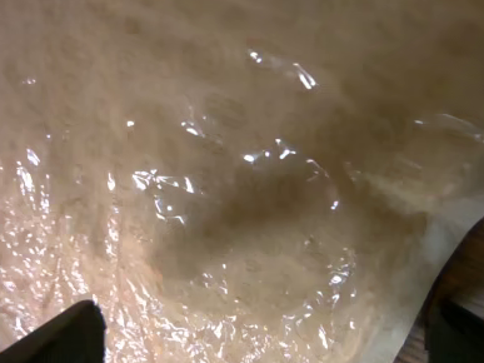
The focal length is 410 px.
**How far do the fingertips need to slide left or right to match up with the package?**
0.9 centimeters left

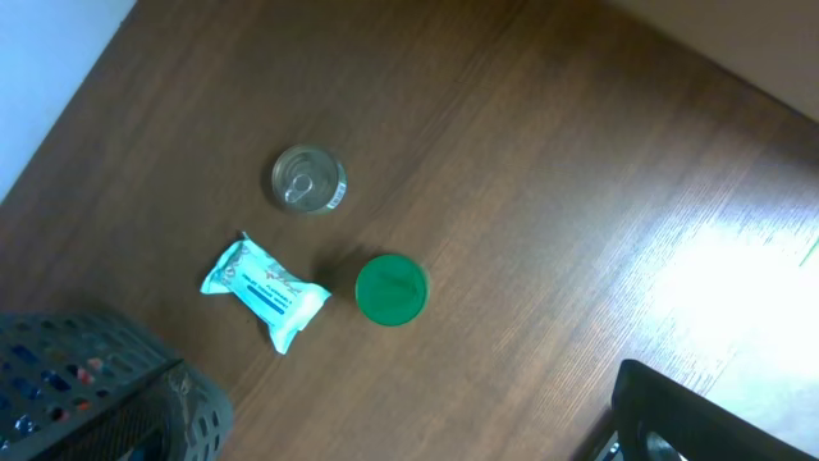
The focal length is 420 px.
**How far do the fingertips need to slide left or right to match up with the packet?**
12.9 centimeters left

